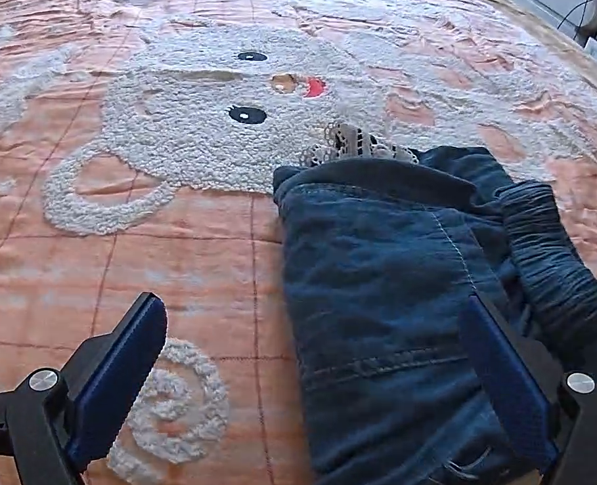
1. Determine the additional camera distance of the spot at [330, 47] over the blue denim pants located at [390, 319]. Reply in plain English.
The spot at [330, 47] is more remote from the camera than the blue denim pants located at [390, 319] by 0.263 m.
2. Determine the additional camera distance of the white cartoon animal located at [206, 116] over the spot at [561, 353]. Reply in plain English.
The white cartoon animal located at [206, 116] is more remote from the camera than the spot at [561, 353] by 0.161 m.
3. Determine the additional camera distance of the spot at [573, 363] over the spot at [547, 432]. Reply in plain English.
The spot at [573, 363] is more remote from the camera than the spot at [547, 432] by 0.090 m.
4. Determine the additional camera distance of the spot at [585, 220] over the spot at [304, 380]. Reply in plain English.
The spot at [585, 220] is more remote from the camera than the spot at [304, 380] by 0.130 m.
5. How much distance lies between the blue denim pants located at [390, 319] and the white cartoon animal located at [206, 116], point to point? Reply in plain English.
Measured point to point, the blue denim pants located at [390, 319] and the white cartoon animal located at [206, 116] are 0.230 m apart.
